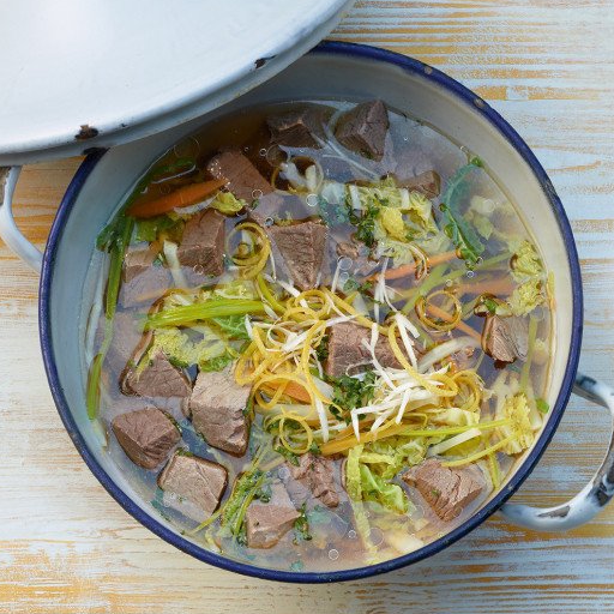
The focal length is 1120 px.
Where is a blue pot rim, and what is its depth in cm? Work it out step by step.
Position in the image: (413, 554)
Endpoints: (96, 474), (570, 220)
Size in the image = sqrt((570 - 96)^2 + (474 - 220)^2) = 538 px
Physical size: about 19.4 cm
Distance from the camera = focal length * physical size / size in the image = 1120 * 19.4 / 538 = 40.4 cm
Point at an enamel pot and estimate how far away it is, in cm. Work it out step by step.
Position in the image: (318, 83)
Endpoints: (1, 234), (582, 314)
Size in the image = sqrt((582 - 1)^2 + (314 - 234)^2) = 586 px
Physical size: about 22.3 cm
Distance from the camera = focal length * physical size / size in the image = 1120 * 22.3 / 586 = 42.6 cm
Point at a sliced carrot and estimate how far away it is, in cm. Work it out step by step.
Position in the image: (175, 199)
Endpoints: (126, 214), (227, 182)
Size in the image = sqrt((227 - 126)^2 + (214 - 182)^2) = 106 px
Physical size: about 4.3 cm
Distance from the camera = focal length * physical size / size in the image = 1120 * 4.3 / 106 = 45.4 cm
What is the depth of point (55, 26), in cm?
38.5
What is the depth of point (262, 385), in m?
0.43
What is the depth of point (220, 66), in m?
0.38
